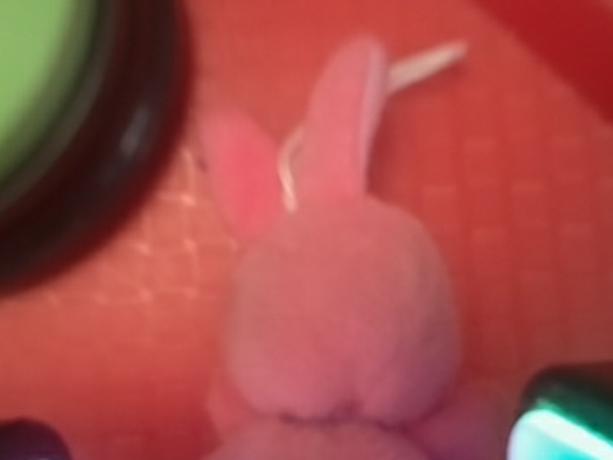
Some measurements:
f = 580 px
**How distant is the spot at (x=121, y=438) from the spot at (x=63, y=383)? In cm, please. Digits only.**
1.4

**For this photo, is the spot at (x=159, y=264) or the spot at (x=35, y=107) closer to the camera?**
spot at (x=35, y=107)

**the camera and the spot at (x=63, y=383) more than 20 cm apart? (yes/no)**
No

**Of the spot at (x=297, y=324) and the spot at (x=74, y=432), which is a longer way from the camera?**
spot at (x=74, y=432)

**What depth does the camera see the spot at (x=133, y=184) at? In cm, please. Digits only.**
10.2

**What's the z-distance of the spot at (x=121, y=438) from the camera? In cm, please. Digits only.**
9.6

